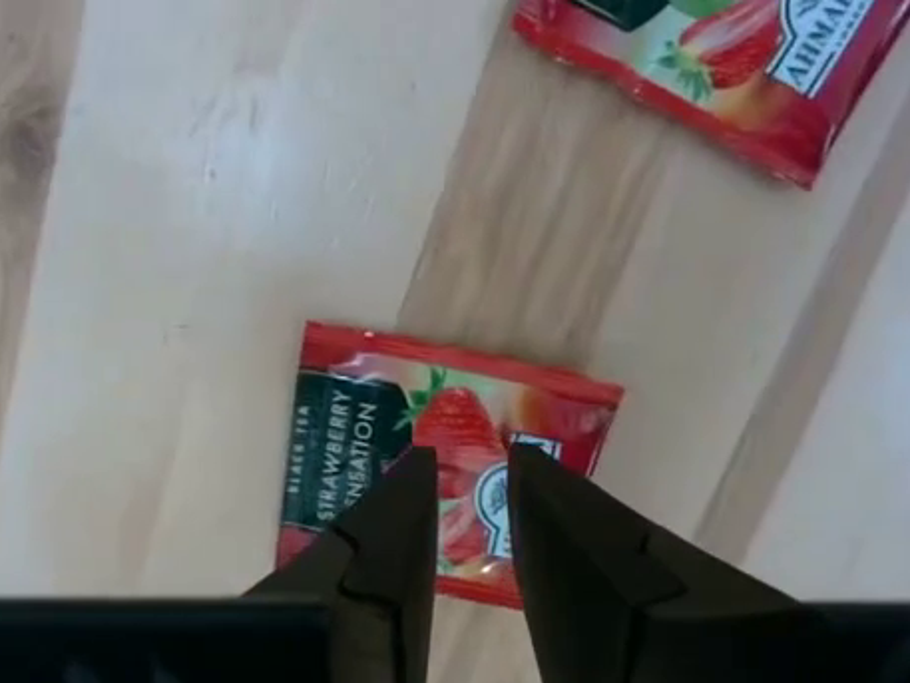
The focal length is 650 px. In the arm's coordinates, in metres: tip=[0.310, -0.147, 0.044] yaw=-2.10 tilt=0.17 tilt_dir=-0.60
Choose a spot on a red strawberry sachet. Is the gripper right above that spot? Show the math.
Red strawberry sachet: pixel (397, 391)
Going straight down, the gripper lands at: (455, 407)
Offset right in the image: about -0.014 m
Offset up in the image: about 0.004 m
Image right, in the arm's axes = (cos(yaw), sin(yaw)) = (cos(-2.10), sin(-2.10)) = (-0.505, -0.863)
Image up, in the arm's axes = (-sin(yaw), cos(yaw)) = (0.863, -0.505)
Move = offset right * image right + offset up * image up = -0.014 * (-0.505, -0.863) + 0.004 * (0.863, -0.505) = (0.011, 0.010) m
Target = tip + move = (0.310, -0.147) + (0.011, 0.010) = (0.321, -0.137) m
Distance to move = sqrt(0.011^2 + 0.010^2) = 0.015 m
Lined up (within 0.02 m)? 0.015 < 0.02, so yes
